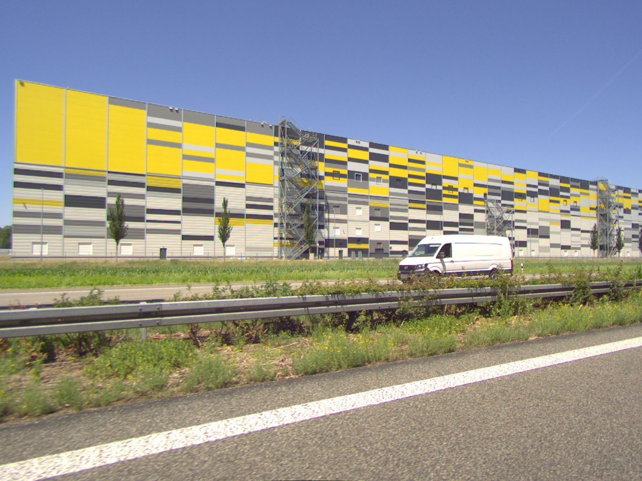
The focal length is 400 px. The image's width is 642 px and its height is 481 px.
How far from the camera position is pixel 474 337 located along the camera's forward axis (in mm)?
6242

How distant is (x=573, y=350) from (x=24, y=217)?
76932mm

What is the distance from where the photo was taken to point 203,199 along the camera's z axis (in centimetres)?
7751

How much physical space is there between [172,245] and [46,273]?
2018 inches

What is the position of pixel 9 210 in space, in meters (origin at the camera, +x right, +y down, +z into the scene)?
(-49.70, -4.62, 61.84)

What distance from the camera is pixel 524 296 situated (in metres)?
9.55

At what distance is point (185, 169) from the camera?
75980 millimetres

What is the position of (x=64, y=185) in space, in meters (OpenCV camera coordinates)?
(-43.16, -8.93, 65.54)

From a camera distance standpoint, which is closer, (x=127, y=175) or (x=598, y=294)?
(x=598, y=294)

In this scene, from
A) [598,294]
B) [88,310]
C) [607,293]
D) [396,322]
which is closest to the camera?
[88,310]

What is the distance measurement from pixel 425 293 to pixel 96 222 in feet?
240

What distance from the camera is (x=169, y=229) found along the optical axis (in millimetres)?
74139

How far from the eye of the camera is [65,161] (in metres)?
65.8

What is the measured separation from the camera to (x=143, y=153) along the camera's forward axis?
2842 inches

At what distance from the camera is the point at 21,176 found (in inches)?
2466

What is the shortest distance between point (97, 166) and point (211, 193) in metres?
20.3

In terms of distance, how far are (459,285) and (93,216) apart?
73129 millimetres

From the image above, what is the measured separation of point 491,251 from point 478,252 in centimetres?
111

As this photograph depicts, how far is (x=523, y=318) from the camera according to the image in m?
8.45

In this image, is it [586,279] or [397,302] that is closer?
[397,302]

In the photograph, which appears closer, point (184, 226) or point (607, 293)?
point (607, 293)

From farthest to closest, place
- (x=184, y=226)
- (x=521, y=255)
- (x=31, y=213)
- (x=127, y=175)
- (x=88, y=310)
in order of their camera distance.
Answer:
(x=184, y=226), (x=127, y=175), (x=31, y=213), (x=521, y=255), (x=88, y=310)

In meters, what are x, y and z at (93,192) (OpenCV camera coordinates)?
(-39.48, -8.08, 67.80)
